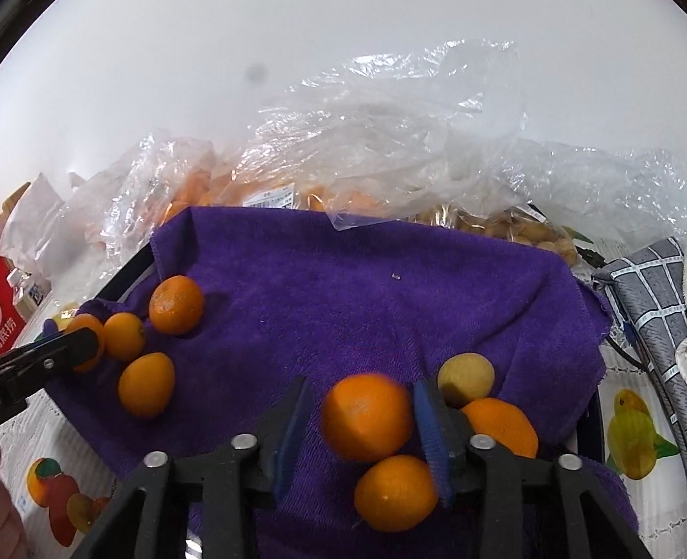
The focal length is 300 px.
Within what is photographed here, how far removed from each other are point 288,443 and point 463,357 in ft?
0.306

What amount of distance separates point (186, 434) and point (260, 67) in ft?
1.116

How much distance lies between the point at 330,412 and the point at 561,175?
198 millimetres

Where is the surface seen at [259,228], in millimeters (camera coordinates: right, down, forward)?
(-69, -42, 239)

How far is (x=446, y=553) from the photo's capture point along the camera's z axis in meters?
0.078

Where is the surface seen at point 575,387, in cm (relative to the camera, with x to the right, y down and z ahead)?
(11.1, 4.9, 10.7)

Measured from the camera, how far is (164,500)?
1.84 inches

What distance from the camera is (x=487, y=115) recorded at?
0.612 ft

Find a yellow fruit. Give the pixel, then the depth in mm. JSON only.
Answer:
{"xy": [466, 376], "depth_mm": 124}

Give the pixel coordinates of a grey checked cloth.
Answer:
(662, 307)

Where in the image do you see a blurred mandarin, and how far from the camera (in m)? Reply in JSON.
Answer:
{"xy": [367, 416], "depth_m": 0.100}

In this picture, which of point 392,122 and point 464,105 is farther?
point 392,122

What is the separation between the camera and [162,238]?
23.1 cm

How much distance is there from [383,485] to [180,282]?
0.167 m

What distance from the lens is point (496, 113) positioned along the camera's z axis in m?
0.181

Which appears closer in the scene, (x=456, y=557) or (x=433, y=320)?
(x=456, y=557)

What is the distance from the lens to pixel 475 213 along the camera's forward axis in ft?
0.624

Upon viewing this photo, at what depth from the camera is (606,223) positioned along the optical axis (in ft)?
0.591

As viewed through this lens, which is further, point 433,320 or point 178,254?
point 178,254

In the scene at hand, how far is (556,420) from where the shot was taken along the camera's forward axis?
0.340ft
